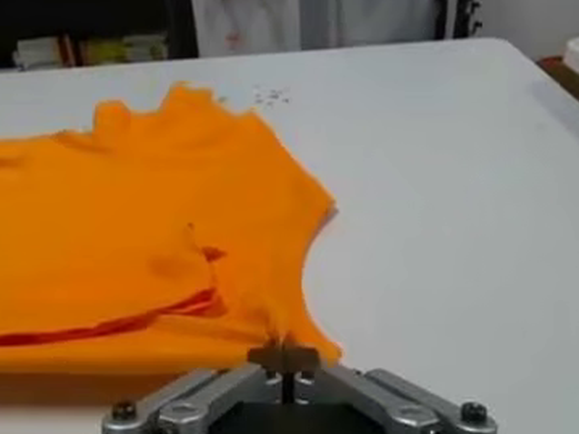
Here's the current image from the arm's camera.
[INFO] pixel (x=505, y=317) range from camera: 0.28 metres.
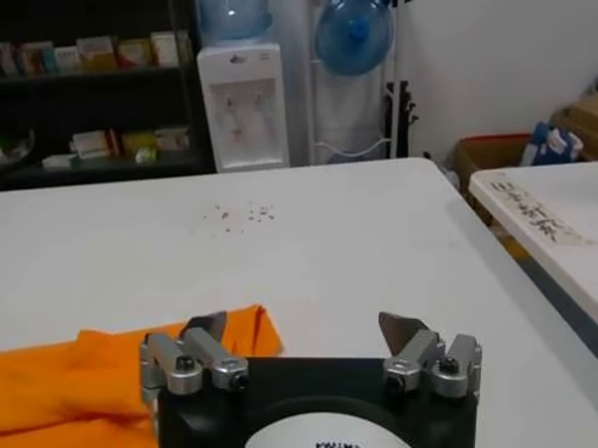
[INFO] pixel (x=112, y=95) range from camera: 1.79 metres.
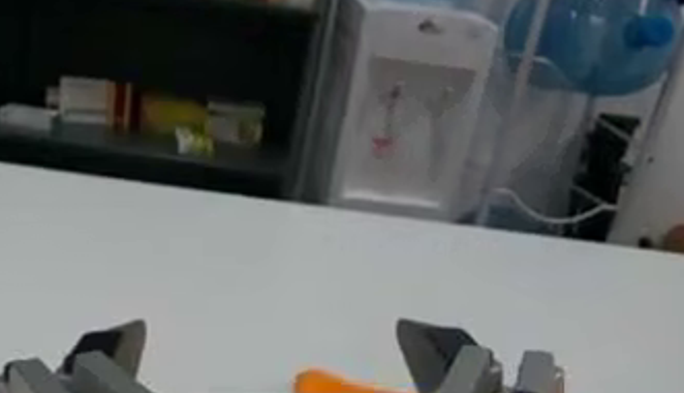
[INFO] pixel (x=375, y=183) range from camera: 1.58 metres.
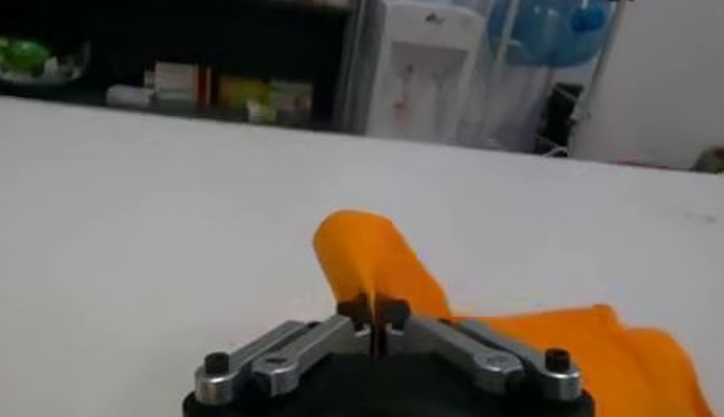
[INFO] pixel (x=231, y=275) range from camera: 0.37 metres.
